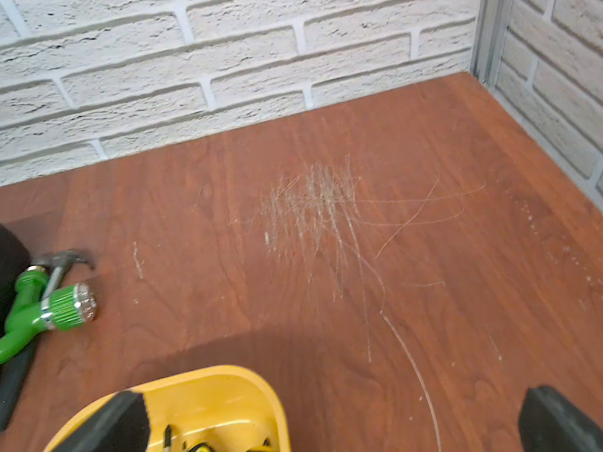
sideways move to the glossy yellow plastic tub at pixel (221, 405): 91 mm to the left
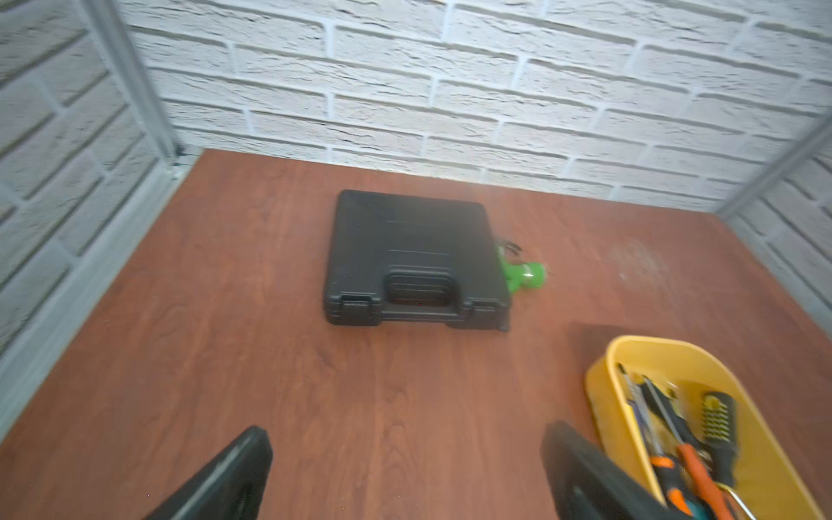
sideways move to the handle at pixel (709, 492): 311 mm to the right
